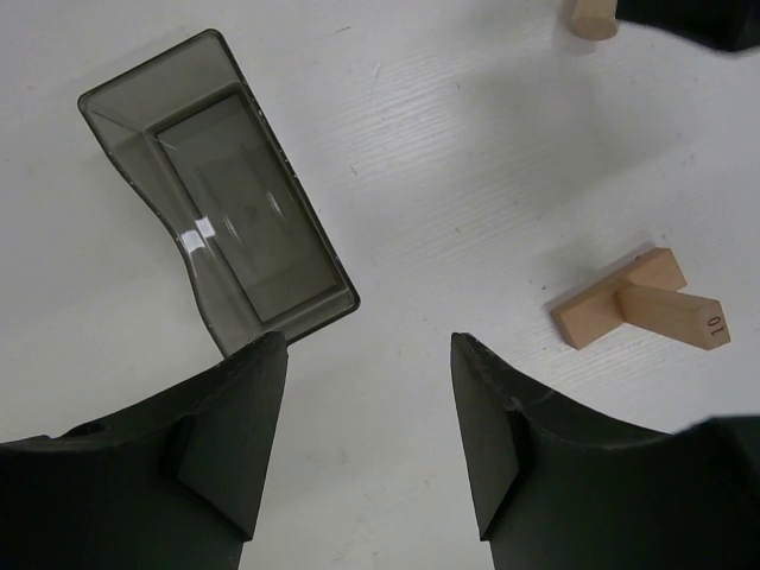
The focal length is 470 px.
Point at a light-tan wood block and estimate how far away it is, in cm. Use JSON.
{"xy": [690, 320], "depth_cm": 24.8}
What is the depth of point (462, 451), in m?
0.335
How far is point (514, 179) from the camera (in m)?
0.312
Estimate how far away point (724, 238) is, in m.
0.329
